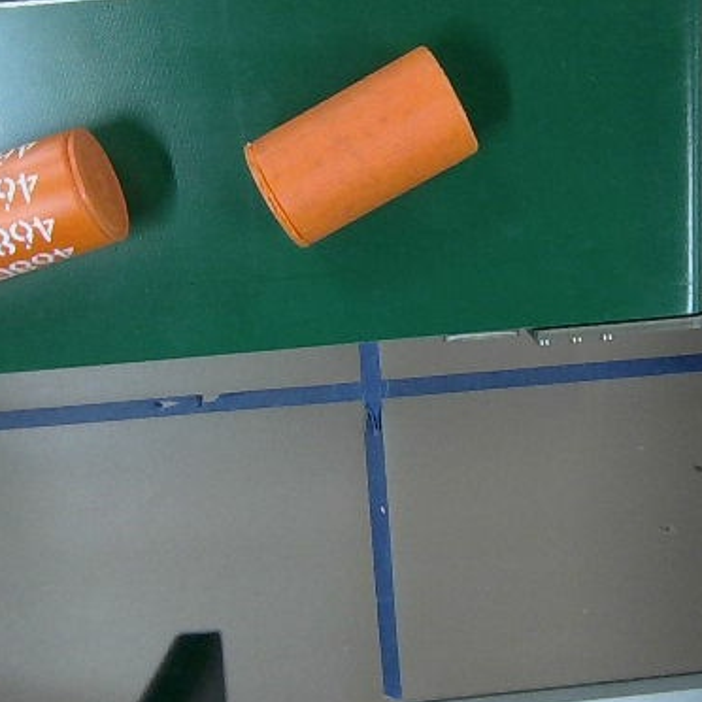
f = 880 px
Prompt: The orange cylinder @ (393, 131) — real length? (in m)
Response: 0.082 m

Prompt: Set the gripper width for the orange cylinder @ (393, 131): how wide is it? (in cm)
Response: 4.4 cm

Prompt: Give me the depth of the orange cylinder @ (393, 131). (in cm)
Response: 33.2 cm

